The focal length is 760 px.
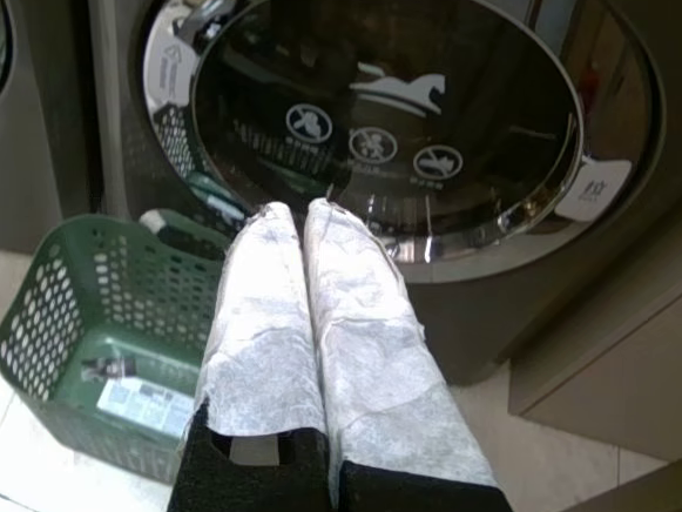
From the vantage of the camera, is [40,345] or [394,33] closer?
[394,33]

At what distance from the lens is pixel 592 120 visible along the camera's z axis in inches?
29.68

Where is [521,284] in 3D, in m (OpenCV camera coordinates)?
(0.222, 0.036, 0.997)

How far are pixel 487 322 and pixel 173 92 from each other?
21.61 inches

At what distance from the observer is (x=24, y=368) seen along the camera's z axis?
0.981 metres

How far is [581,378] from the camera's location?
115.1 centimetres

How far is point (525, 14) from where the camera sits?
0.659m

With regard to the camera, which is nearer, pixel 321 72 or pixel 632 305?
pixel 321 72

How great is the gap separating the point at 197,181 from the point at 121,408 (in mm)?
428

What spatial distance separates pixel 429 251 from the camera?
95.7 cm

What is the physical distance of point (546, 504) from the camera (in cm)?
125.2

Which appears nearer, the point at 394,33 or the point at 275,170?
the point at 394,33

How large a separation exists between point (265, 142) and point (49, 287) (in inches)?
14.79

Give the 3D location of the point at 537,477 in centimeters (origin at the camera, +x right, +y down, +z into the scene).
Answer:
(30.8, 35.4, 127.0)

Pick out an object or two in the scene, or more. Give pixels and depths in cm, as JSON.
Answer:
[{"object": "laundry basket", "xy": [105, 348], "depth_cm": 116.8}]

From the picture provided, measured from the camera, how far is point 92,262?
103.9 cm

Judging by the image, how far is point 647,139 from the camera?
76.2 cm

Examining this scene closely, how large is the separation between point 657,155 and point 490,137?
157mm
